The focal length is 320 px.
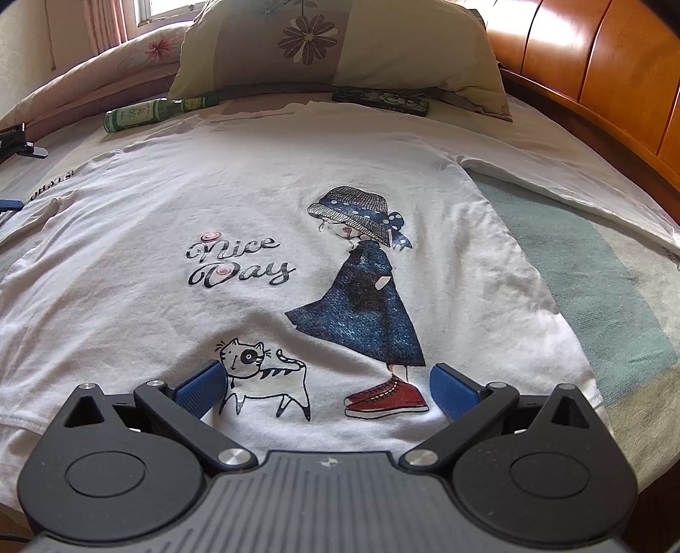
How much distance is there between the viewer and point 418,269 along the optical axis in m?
0.196

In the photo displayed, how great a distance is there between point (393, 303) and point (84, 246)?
263 mm

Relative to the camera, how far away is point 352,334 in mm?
163

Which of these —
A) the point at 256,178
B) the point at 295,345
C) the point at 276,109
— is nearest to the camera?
the point at 295,345

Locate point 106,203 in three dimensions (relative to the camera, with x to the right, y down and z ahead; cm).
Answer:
(-23.8, -9.5, 26.7)

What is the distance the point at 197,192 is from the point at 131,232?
0.070 metres

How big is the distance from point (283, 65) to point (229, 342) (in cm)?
53.6

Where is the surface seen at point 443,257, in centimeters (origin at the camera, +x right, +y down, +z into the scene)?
(7.7, -2.3, 20.3)

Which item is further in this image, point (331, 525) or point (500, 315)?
point (500, 315)

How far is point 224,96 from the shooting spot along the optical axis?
50.4cm

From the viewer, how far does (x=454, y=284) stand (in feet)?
0.618

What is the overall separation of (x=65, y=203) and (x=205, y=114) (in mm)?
278

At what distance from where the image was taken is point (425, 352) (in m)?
0.157

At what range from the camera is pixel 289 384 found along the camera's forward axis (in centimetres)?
14.4

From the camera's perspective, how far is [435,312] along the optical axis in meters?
0.174

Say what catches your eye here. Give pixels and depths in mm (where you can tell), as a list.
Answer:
- T-shirt (264,183): 264 mm
- headboard (595,64)

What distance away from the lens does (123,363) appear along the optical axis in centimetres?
14.6

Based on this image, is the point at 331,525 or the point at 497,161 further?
the point at 497,161
